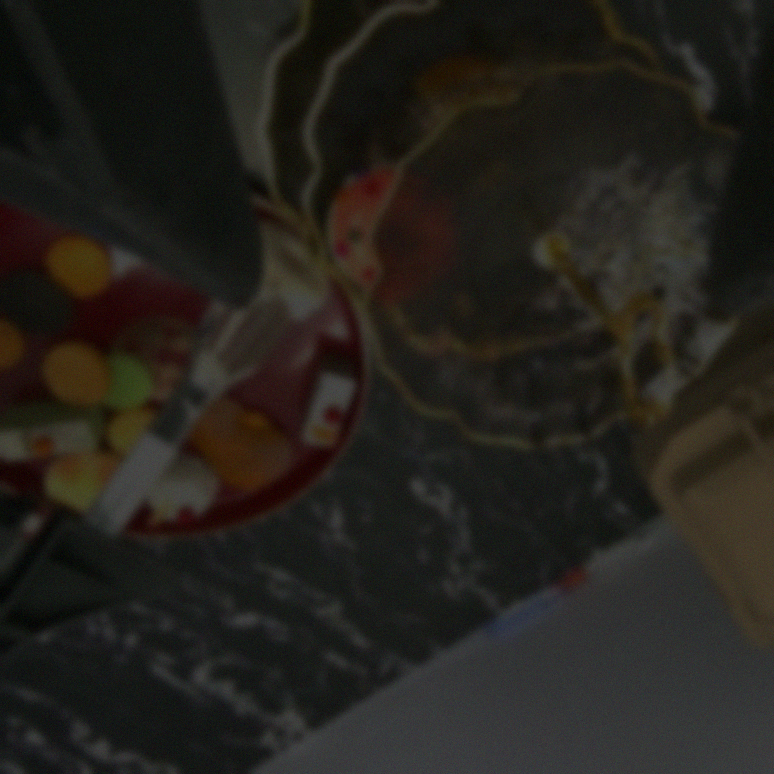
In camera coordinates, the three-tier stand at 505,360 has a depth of 337mm.
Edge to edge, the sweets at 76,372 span 48mm.
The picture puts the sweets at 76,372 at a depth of 540mm.
